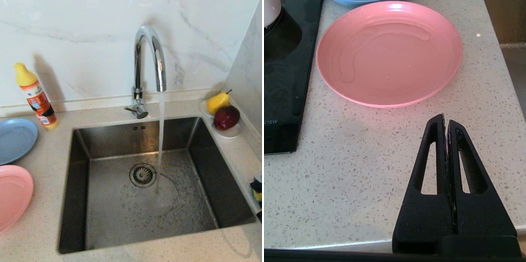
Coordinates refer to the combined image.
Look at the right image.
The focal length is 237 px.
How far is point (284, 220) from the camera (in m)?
0.254
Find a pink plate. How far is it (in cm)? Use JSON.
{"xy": [389, 53], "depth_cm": 36.6}
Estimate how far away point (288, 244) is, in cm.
24.3
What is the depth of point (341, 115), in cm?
31.1
